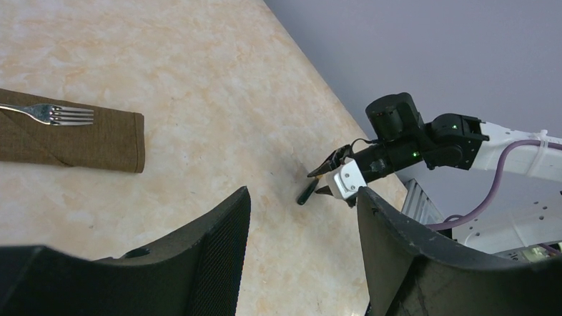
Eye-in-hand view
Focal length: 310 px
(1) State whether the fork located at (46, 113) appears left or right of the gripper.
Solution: left
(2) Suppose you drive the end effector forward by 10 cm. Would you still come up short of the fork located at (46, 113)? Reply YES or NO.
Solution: YES
